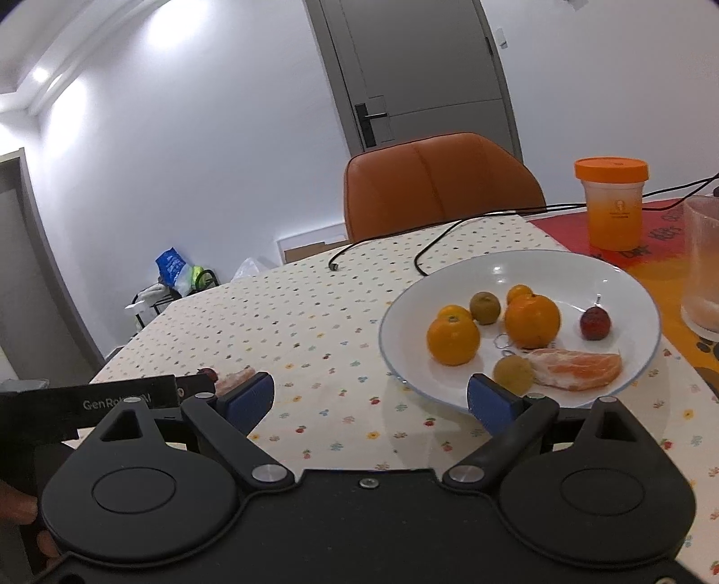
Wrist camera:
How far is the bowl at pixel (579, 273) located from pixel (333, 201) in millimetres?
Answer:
The distance is about 1569 mm.
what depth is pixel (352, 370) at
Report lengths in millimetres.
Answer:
The depth is 270 mm.
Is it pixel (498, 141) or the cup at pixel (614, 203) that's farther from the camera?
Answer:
That's pixel (498, 141).
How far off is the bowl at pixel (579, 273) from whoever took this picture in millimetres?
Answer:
Depth: 251 mm.
